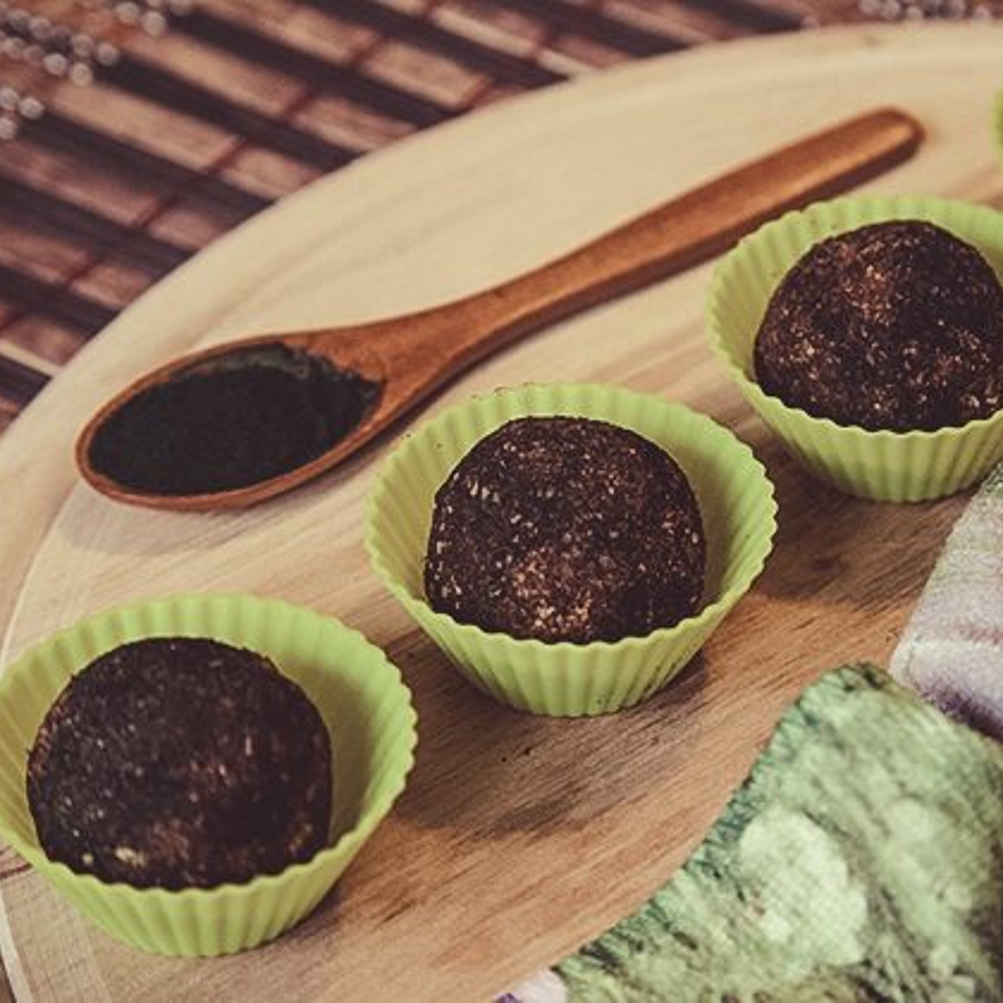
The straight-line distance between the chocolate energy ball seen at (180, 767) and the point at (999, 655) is 12 centimetres.
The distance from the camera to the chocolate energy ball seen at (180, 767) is 47 centimetres.
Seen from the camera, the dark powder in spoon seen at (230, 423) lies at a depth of 56 centimetres.
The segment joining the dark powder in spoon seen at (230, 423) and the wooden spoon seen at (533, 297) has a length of 6 centimetres.
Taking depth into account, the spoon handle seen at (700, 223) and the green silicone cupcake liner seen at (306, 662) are 14 centimetres apart.
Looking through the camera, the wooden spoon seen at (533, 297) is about 59 centimetres away.
